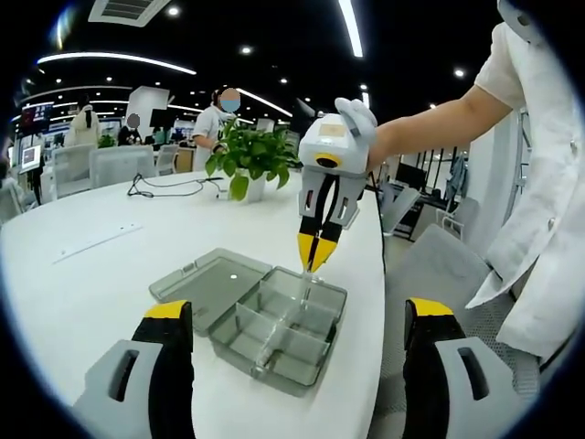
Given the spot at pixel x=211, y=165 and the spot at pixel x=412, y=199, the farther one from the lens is the spot at pixel x=412, y=199.
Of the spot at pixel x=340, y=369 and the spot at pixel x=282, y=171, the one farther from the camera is the spot at pixel x=282, y=171.
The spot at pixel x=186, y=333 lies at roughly 7.2 cm from the camera.
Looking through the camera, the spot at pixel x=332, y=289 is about 26.1 cm away.
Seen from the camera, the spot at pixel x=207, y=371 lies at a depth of 14.1 cm.
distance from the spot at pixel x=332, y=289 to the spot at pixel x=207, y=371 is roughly 20.0 cm
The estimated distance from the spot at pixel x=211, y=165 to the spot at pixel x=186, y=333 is 63.7 cm.
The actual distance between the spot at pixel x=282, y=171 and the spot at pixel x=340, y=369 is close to 63.2 cm.
